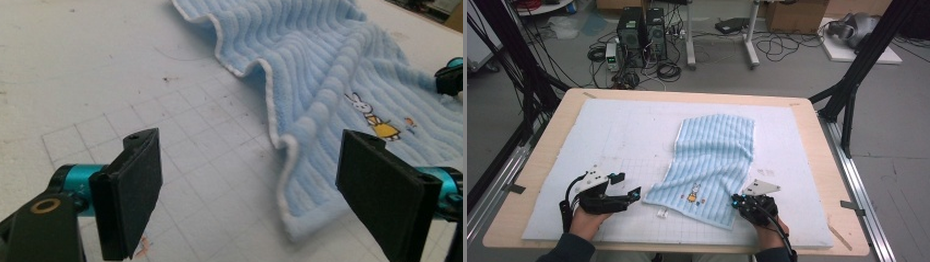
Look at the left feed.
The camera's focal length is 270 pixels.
At what distance from the camera does the surface at x=426, y=62 appear? Use cm. Looks like 34.4cm.
Which one is more distant from the lens: the surface at x=356, y=192 or the surface at x=286, y=194? The surface at x=286, y=194 is deeper.
Range to the surface at x=125, y=19? Use cm. Roughly 28.5cm.
What distance separates the surface at x=356, y=192 from the surface at x=286, y=194? Use cm. The distance is about 7.3cm.
Which has the larger depth value, the surface at x=24, y=133 or the surface at x=45, y=82? Looks like the surface at x=45, y=82.
Estimate the distance between the camera and the surface at x=138, y=182. Use cm. 8.0cm from the camera.
Distance between the surface at x=125, y=19 and the surface at x=138, y=182 please
Use cm. Roughly 26.1cm in a straight line.
